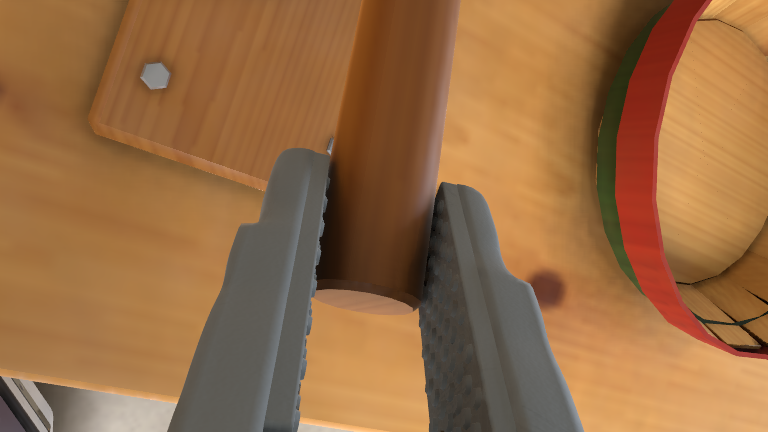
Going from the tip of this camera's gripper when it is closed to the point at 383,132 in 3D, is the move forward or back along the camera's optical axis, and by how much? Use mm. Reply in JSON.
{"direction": "back", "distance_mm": 25}

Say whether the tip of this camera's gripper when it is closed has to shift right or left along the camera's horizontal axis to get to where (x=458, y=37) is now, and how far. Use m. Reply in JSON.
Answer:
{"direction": "right", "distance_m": 0.043}

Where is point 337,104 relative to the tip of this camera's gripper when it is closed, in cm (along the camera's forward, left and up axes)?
(13.1, 1.9, 4.3)

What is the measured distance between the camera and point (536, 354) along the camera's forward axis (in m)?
0.088

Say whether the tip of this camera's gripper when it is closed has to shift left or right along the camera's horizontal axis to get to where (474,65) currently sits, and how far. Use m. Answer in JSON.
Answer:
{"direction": "right", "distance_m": 0.052}

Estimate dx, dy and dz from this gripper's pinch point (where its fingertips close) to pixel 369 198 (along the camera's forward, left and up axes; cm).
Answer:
(-3.0, 0.0, -0.6)

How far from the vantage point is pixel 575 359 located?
0.390 m

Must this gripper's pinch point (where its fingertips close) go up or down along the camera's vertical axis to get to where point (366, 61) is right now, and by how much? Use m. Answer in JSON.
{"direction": "up", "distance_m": 0.024}

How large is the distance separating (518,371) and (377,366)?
9.90 inches

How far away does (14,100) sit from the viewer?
0.784 feet

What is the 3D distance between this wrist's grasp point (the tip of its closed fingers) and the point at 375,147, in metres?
0.027

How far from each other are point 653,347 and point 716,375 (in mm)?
78

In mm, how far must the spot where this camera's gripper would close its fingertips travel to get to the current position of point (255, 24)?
143

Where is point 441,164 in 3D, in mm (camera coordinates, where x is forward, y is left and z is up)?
(329, -32, 28)

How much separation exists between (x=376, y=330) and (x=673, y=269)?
22.1cm

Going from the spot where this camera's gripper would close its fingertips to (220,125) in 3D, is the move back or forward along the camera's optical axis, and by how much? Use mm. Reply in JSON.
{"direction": "forward", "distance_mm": 109}

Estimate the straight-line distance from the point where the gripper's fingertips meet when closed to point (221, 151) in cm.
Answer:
13.1

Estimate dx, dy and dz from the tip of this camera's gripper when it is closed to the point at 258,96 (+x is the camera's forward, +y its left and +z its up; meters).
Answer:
(0.115, 0.052, 0.043)

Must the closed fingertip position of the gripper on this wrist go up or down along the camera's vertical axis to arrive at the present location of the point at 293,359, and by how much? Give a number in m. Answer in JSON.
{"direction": "down", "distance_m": 0.027}

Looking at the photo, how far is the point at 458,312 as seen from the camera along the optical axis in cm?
9.6
